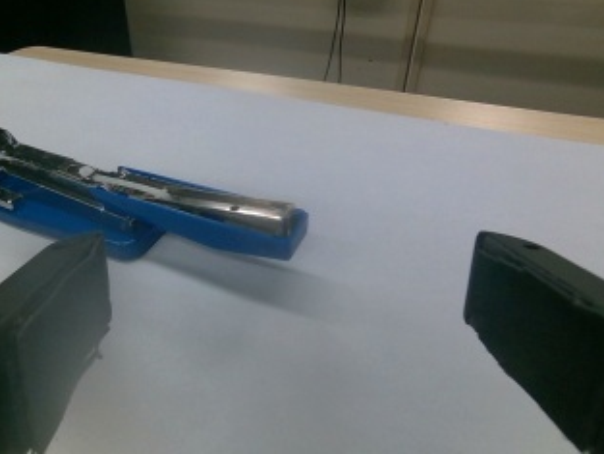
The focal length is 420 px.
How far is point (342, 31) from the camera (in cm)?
132.9
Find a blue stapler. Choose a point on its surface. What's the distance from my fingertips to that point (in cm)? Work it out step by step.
Where the fingertips would meet: at (283, 246), depth ≈ 11.2 cm
Blue stapler: at (39, 190), depth ≈ 24.2 cm
Ahead = object depth − fingertip depth = 24.2 − 11.2 = 13.0 cm
Right of the fingertips ≈ -13.1 cm
Down from the fingertips ≈ -2.5 cm
Straight-line distance = √(ahead² + right² + down²) = √(13.0² + (-13.1)² + (-2.5)²) = 18.6 cm
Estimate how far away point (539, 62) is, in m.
1.189
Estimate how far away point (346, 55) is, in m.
1.375
